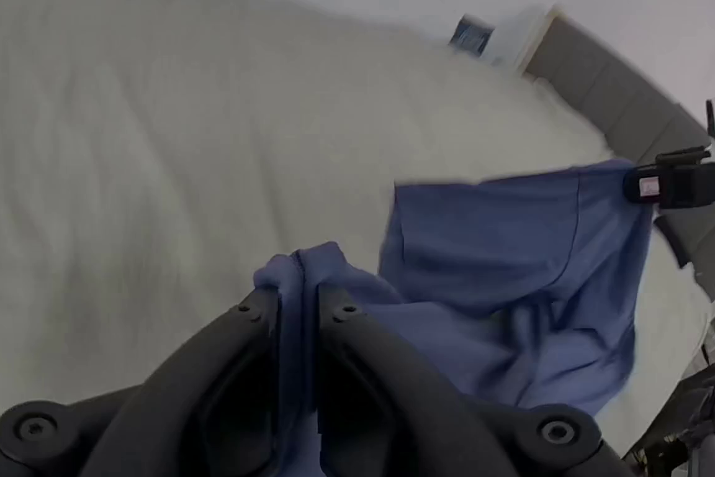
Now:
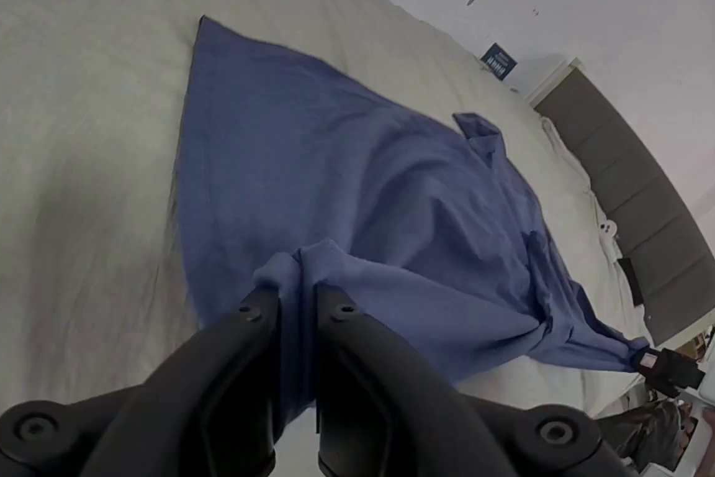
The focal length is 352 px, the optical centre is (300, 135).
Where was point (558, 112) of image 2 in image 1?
[551, 70]
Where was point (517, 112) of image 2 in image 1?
[503, 89]
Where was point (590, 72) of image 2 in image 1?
[573, 15]
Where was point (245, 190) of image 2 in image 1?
hidden
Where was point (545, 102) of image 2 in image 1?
[534, 62]
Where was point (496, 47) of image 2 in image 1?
[465, 20]
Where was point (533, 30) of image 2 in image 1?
out of view
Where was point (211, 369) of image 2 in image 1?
on the gripper
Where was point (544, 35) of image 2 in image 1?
out of view
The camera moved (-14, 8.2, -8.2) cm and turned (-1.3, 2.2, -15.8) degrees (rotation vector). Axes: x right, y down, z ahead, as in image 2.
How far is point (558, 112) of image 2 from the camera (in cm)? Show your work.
Match in image 1: (551, 70)
Lens distortion: too large to triangulate
Depth ≈ 123.3 cm
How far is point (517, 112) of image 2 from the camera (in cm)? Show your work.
Match in image 1: (503, 89)
Lens distortion: too large to triangulate
Depth ≈ 104.5 cm
